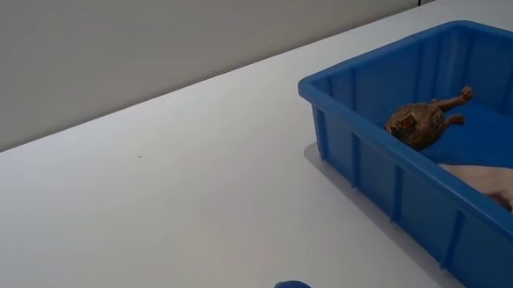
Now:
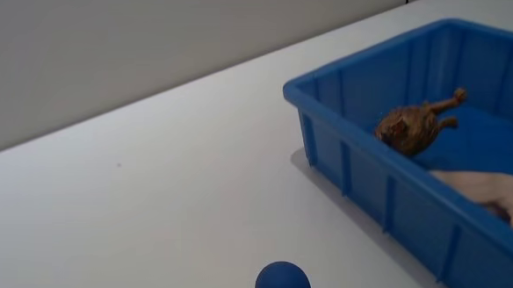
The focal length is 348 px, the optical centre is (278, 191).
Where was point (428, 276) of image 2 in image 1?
[433, 263]
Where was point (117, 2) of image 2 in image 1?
[139, 1]
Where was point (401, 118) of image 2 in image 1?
[410, 114]
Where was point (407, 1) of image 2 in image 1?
[419, 3]
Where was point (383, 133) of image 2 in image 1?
[392, 128]
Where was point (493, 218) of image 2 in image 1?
[495, 206]
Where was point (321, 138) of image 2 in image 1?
[333, 132]
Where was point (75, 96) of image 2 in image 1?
[97, 91]
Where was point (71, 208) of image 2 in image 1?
[95, 196]
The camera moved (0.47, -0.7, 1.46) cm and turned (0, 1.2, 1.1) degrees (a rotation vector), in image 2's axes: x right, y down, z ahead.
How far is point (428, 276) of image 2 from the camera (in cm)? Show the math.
Same point in image 1: (433, 263)
Lens distortion: small
Corrected for the turn = (433, 263) rotated by (0, -1.2, -1.1) degrees = (426, 259)
Parallax in y = 259 - 276 = -17 px
Pixels from centre = 259 - 191 = 68 px
Depth = (focal length * move down - pixels from centre * move ahead) / parallax = (348 * (-0.7) - 68 * 1.46) / (-17) = (-243.6 - 99.28) / (-17) = -342.88 / (-17) = 20.2 cm
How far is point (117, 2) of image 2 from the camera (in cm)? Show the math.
Same point in image 1: (139, 1)
Lens distortion: small
Corrected for the turn = (139, 1) rotated by (0, -1.2, -1.1) degrees = (127, 2)
Parallax in x = 127 - 117 = 10 px
Pixels from centre = 127 - 278 = -151 px
Depth = (focal length * move right - pixels from centre * move ahead) / parallax = (348 * 0.47 - (-151) * 1.46) / 10 = (163.56 - (-220.46)) / 10 = 384.02 / 10 = 38.4 cm
